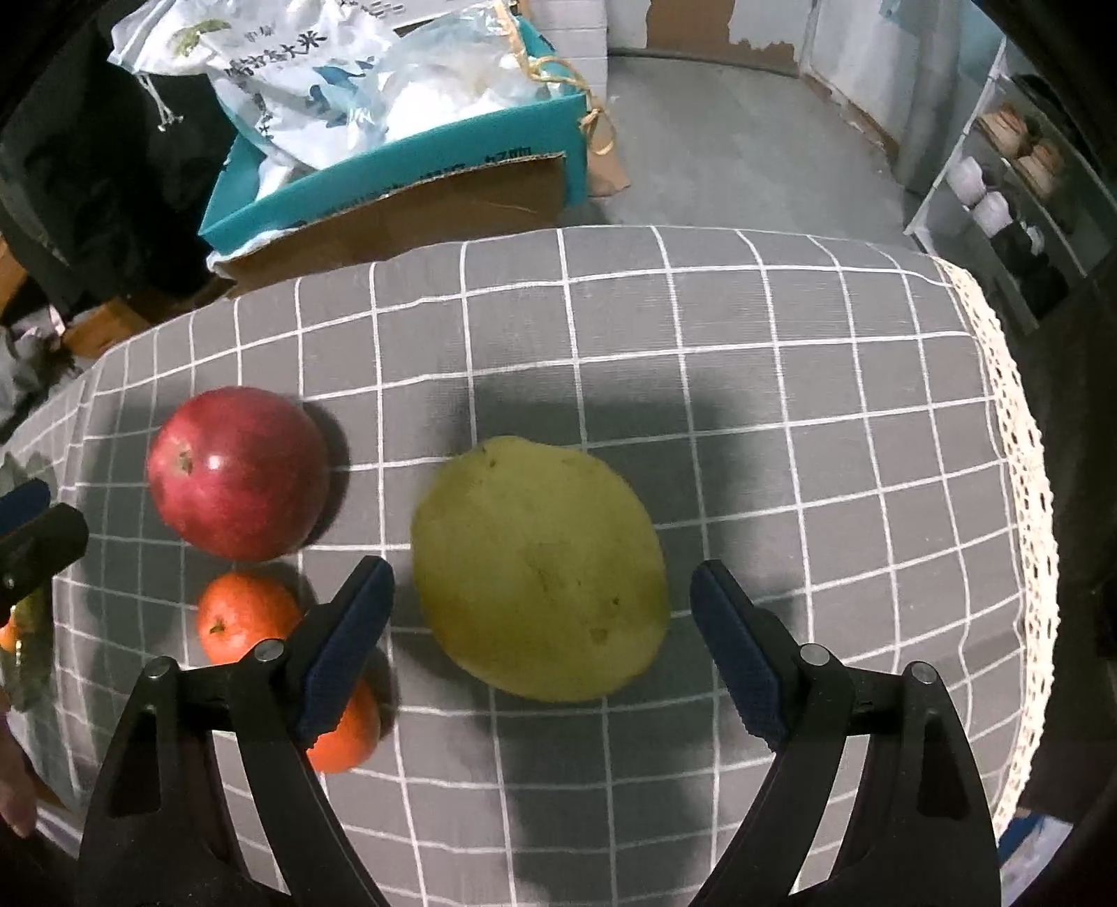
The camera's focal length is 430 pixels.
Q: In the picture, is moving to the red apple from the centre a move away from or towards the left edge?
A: Towards
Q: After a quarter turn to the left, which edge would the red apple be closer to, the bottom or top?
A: Bottom
